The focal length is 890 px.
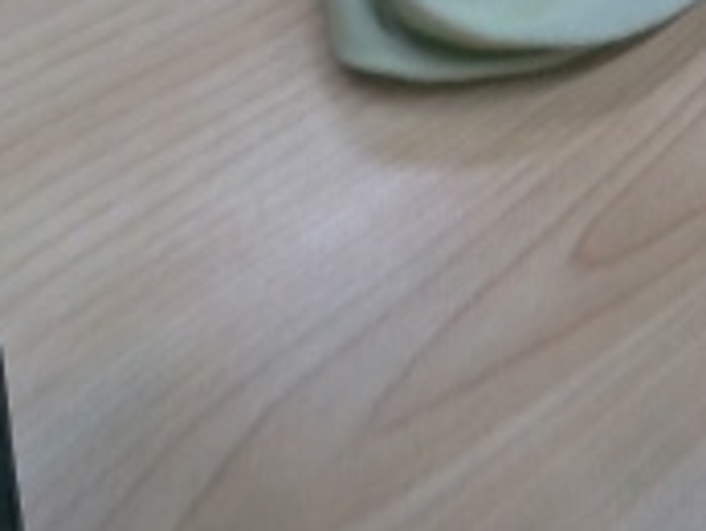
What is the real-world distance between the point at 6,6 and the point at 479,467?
0.12 metres

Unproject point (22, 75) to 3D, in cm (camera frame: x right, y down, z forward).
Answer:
(-6.0, -3.4, 16.3)

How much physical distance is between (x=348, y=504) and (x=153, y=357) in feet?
0.12

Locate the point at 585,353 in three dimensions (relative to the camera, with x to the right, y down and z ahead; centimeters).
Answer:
(3.8, 1.5, 14.6)

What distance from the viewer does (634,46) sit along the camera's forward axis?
0.19 m

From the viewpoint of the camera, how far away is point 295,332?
0.462ft

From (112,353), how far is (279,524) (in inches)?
1.46

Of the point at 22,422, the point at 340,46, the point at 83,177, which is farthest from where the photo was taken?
the point at 340,46

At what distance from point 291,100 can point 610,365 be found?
7.5cm

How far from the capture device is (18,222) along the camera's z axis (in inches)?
5.72

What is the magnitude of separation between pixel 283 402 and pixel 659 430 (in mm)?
60

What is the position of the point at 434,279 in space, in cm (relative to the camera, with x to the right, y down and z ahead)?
(1.4, 0.3, 15.0)

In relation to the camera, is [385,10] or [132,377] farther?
[385,10]

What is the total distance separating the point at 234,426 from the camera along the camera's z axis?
131 mm

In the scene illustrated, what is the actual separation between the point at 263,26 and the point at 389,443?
0.294 ft

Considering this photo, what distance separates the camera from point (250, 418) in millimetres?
132

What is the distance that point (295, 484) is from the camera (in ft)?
0.42

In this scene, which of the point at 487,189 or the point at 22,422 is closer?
the point at 22,422

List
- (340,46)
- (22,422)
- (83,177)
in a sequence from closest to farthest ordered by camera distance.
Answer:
(22,422)
(83,177)
(340,46)

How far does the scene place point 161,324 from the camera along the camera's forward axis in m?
0.14

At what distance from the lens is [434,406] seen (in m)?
0.14

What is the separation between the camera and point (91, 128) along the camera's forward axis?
0.16 metres

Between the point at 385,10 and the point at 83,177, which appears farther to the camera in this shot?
the point at 385,10
